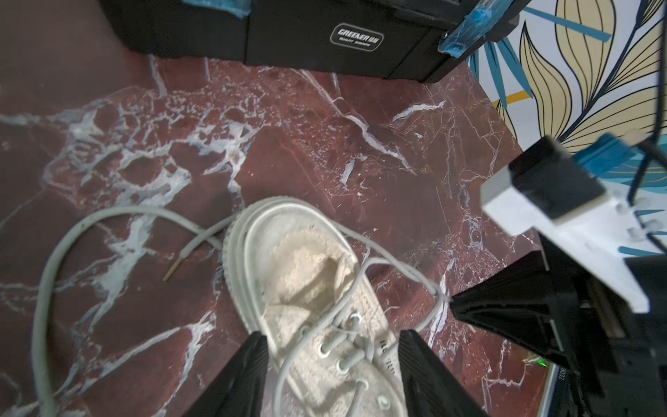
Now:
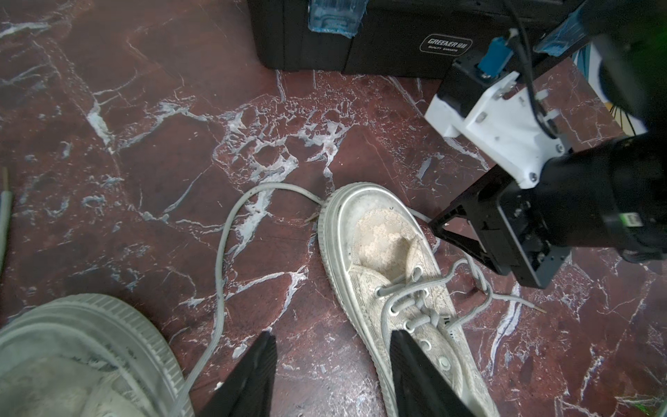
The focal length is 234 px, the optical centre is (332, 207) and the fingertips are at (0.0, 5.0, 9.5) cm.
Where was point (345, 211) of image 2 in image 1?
[252, 239]
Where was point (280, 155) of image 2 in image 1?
[163, 168]
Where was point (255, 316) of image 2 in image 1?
[136, 401]
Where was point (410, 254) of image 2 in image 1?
[338, 276]
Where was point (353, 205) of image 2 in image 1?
[263, 230]
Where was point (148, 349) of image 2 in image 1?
out of view
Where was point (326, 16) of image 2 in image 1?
out of view
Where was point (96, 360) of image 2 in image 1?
out of view
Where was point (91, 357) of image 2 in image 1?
out of view
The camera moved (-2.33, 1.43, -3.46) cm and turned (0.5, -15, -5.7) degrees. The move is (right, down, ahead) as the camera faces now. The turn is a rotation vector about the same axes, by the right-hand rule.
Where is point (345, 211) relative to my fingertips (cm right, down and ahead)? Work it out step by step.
Match in image 1: (252, 239)
Lens distortion: small
With the camera's turn undone = (252, 239) rotated by (-0.5, 15, 5.7) degrees = (313, 235)
Disparity in x = 313 − 345 = -32 px
Pixels from centre = 313 − 332 = -19 px
Depth = (focal length × move right − pixels from centre × move ahead) / disparity = (234 × (-2.33) − (-19) × (-3.46)) / (-32) = (-545.22 − 65.74) / (-32) = -610.96 / (-32) = 19.1 cm
Right of the camera = (x − centre x) × depth / focal length = (345 − 332) × 19.1 / 234 = 1.1 cm
Down from the camera = (y − centre y) × depth / focal length = (211 − 207) × 19.1 / 234 = 0.3 cm
From the fingertips = (right, down, depth) − fingertips = (1.1, 0.3, 19.1) − (0.0, 5.0, 9.5) = (1.1, -4.7, 9.6) cm
Would the fingertips close on that exact spot? no
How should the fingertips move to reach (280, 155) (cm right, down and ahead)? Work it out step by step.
Match in image 1: (163, 168)
Lens distortion: small
With the camera's turn undone = (163, 168) rotated by (-0.5, 15, 5.7) degrees = (247, 163)
Disparity in x = 247 − 280 = -33 px
Pixels from centre = 247 − 332 = -85 px
Depth = (focal length × move right − pixels from centre × move ahead) / disparity = (234 × (-2.33) − (-85) × (-3.46)) / (-33) = (-545.22 − 294.1) / (-33) = -839.32 / (-33) = 25.4 cm
Right of the camera ≈ -5.7 cm
Down from the camera ≈ -5.3 cm
From the fingertips = (right, down, depth) − fingertips = (-5.7, -5.3, 25.4) − (0.0, 5.0, 9.5) = (-5.7, -10.3, 15.9) cm
Would the fingertips close on that exact spot? no
